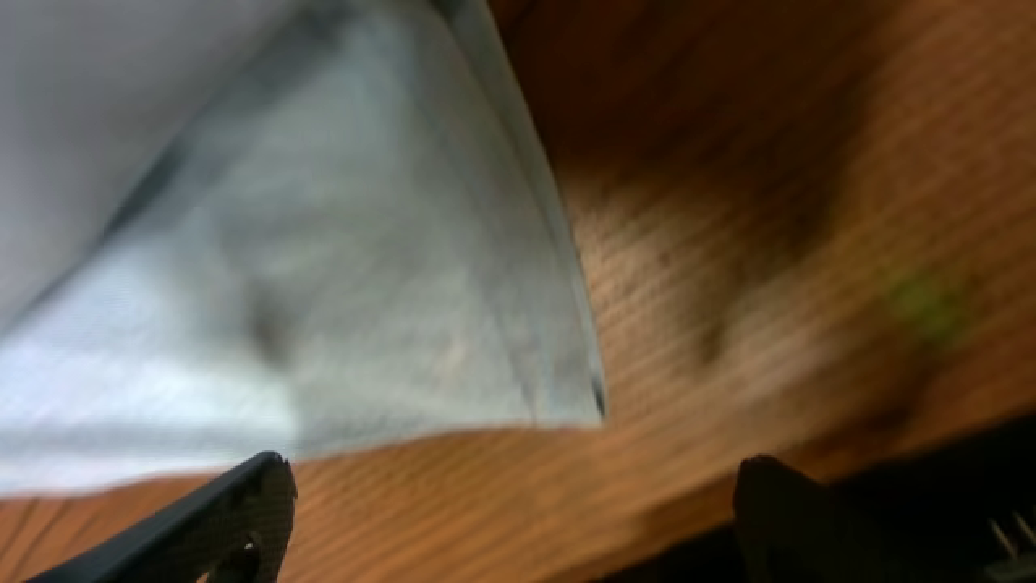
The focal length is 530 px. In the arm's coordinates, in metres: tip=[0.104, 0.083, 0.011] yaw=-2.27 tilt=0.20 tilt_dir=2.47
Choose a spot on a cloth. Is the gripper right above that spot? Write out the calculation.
Cloth: pixel (321, 305)
Going straight down, the gripper lands at: (512, 388)
Error right in the picture ≈ -0.037 m
Error up in the picture ≈ 0.021 m
Picture right, in the arm's axes = (cos(yaw), sin(yaw)) = (cos(-2.27), sin(-2.27)) = (-0.644, -0.765)
Picture up, in the arm's axes = (-sin(yaw), cos(yaw)) = (0.765, -0.644)
Move = error right × picture right + error up × picture up = -0.037 × (-0.644, -0.765) + 0.021 × (0.765, -0.644) = (0.040, 0.015) m
Goal = tip + move = (0.104, 0.083) + (0.040, 0.015) = (0.144, 0.098) m
Distance to move = √(0.040² + 0.015²) = 0.043 m
Lined up (within 0.02 m)? 0.043 ≥ 0.02, so no
